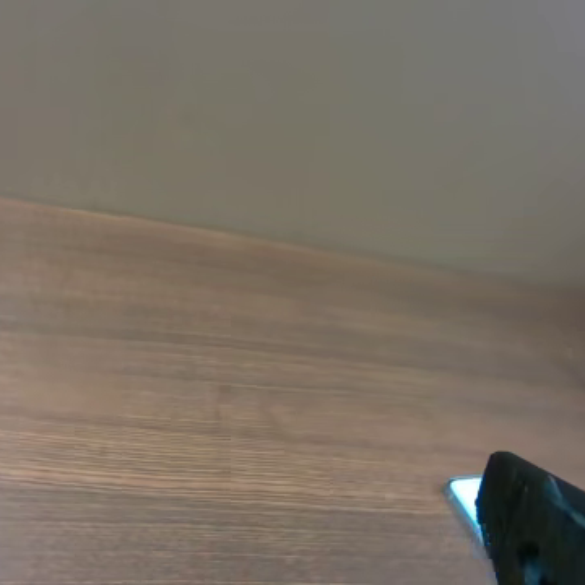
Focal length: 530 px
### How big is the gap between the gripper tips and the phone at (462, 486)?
30.1 cm.

